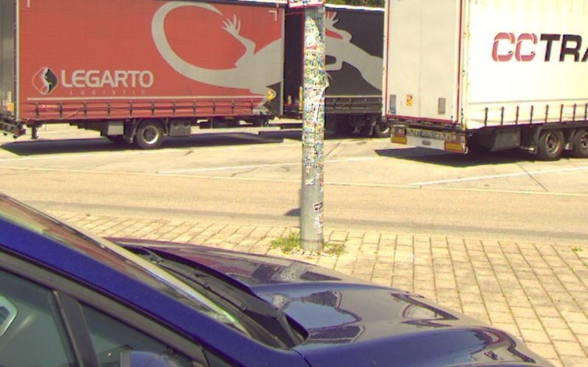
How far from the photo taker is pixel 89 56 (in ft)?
57.6

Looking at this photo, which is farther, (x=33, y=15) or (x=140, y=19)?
(x=140, y=19)

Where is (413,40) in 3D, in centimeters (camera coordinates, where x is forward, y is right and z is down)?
(1712, 274, -321)

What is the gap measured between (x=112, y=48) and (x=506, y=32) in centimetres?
944

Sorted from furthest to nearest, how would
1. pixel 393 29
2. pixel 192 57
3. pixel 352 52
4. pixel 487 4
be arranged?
pixel 352 52
pixel 192 57
pixel 393 29
pixel 487 4

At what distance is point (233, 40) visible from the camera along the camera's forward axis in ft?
65.5

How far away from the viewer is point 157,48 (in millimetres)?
18642

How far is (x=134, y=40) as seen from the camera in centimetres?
1818

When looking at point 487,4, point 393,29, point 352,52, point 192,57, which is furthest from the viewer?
point 352,52

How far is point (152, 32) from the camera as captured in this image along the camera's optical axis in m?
18.5

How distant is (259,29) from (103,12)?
473 cm

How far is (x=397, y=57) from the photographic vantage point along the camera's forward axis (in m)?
17.6

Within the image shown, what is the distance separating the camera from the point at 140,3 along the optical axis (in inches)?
715

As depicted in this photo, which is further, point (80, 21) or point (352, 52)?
point (352, 52)

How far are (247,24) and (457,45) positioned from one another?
6499 mm

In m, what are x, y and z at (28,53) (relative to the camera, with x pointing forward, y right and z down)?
(16.63, -6.35, -2.97)

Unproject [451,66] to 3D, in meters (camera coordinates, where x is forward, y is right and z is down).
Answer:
(16.21, 3.40, -2.47)

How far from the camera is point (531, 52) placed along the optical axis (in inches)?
689

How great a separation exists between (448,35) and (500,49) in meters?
1.47

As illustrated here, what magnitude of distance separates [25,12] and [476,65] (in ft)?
34.3

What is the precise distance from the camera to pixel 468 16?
16.1m

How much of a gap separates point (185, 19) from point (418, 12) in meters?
6.18

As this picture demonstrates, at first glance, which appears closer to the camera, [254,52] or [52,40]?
[52,40]
